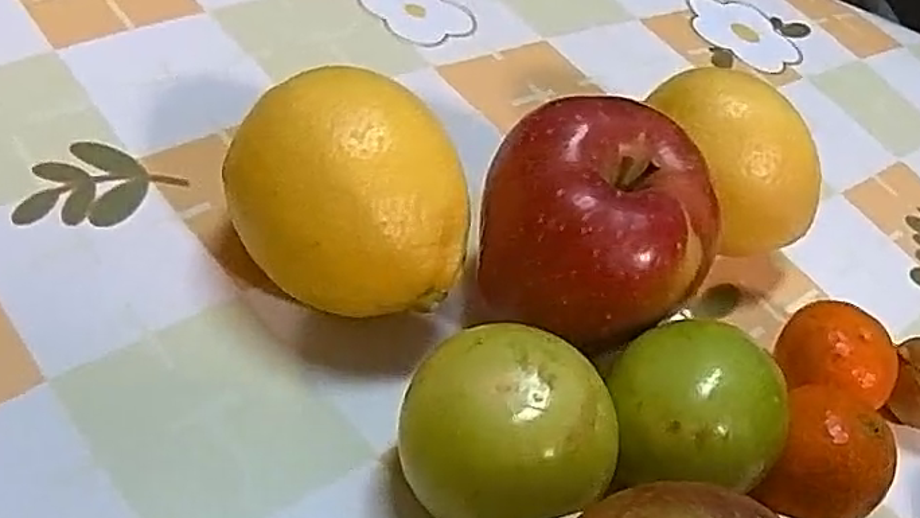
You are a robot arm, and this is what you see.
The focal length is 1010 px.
<question>Set the gripper width for the large lemon near x=347, y=198: how wide is it?
A: 9.6 cm B: 5.5 cm</question>
<answer>B: 5.5 cm</answer>
<question>Let me know the depth of the green apple near x=505, y=423.
A: 35.2 cm B: 20.1 cm</question>
<answer>B: 20.1 cm</answer>
<question>I'm trying to figure out if the large lemon near x=347, y=198 or the yellow lemon near x=744, y=124 is closer to the camera. Which?
A: the yellow lemon B: the large lemon</question>
<answer>B: the large lemon</answer>
